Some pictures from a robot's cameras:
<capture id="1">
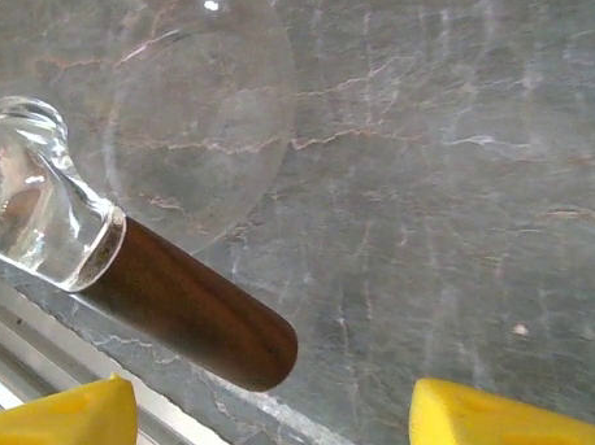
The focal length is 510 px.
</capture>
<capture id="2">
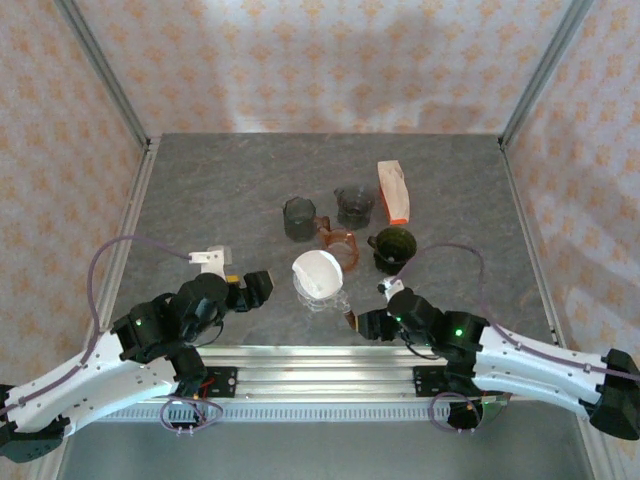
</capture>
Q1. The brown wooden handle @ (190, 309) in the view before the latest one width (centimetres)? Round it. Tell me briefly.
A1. Something like 2 centimetres.

